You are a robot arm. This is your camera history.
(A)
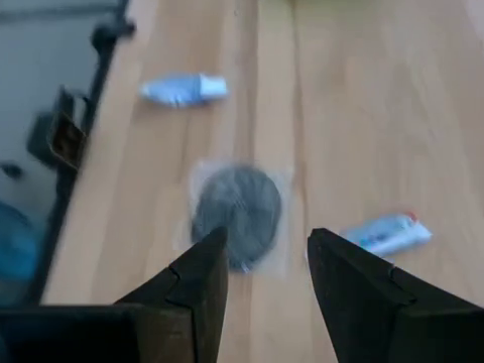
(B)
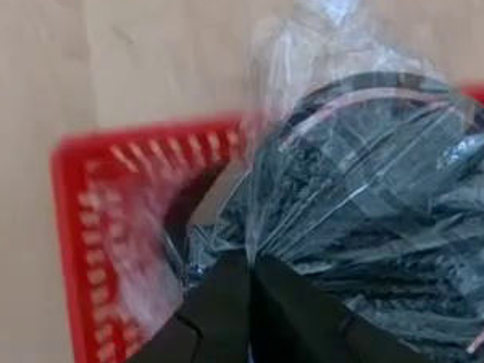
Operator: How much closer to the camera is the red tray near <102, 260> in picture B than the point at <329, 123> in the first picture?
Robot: 15 cm
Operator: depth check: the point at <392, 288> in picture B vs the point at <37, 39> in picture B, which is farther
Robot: the point at <37, 39> in picture B
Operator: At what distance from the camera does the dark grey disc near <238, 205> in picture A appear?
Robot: approx. 29 cm
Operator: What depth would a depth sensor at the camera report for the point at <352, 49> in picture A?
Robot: approx. 37 cm
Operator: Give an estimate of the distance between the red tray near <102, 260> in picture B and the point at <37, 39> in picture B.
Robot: approx. 11 cm
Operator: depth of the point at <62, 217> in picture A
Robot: approx. 32 cm
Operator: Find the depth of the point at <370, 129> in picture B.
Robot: approx. 13 cm
